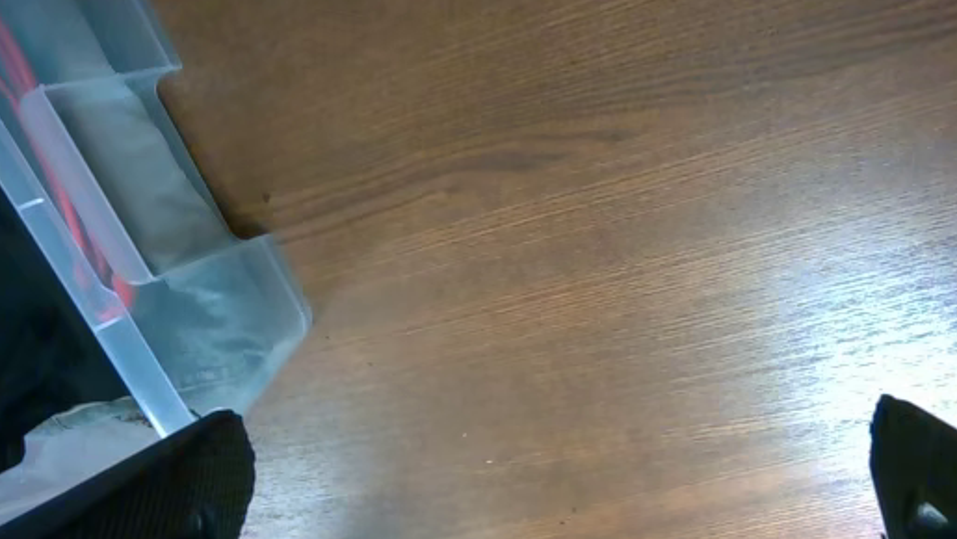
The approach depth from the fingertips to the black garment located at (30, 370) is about 17.9 centimeters.
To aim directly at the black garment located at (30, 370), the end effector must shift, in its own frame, down.
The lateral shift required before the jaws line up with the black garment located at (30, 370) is 26.6 centimeters to the left.
